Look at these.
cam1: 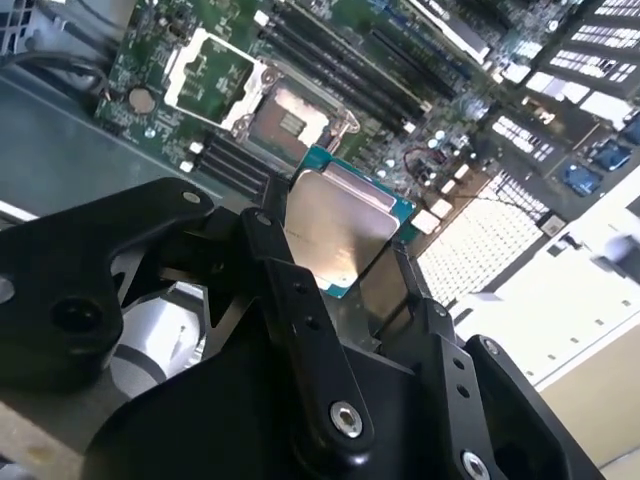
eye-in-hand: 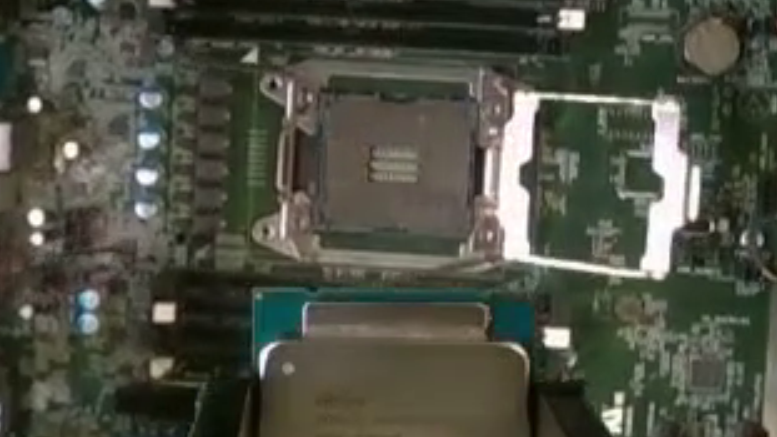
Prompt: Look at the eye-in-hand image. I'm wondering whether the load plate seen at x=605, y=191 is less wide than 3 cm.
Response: No

